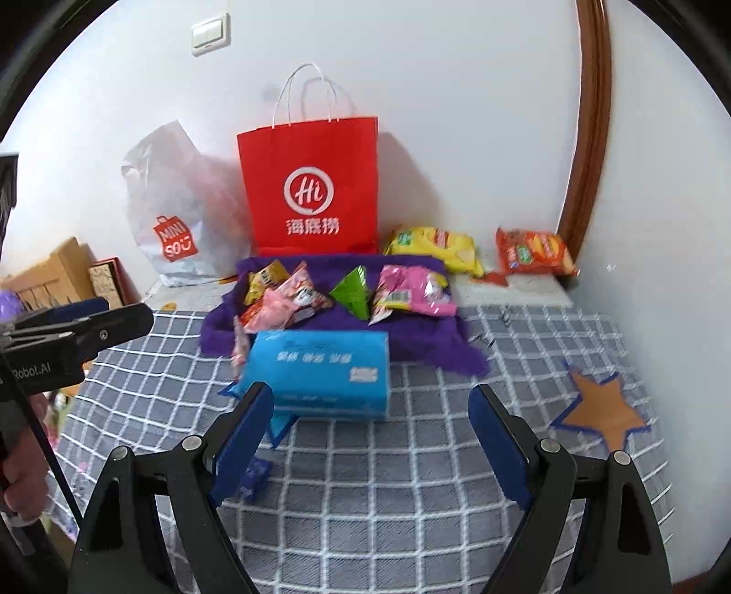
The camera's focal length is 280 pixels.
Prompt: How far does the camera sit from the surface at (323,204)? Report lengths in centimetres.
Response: That's 44.4 centimetres.

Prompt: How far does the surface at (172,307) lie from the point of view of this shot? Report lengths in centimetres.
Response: That's 44.0 centimetres.

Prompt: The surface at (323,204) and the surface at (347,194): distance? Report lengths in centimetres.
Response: approx 4.5 centimetres

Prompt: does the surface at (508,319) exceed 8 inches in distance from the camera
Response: Yep

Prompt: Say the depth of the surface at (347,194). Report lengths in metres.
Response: I'd say 0.429 metres.

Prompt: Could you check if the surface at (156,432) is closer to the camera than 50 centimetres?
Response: Yep

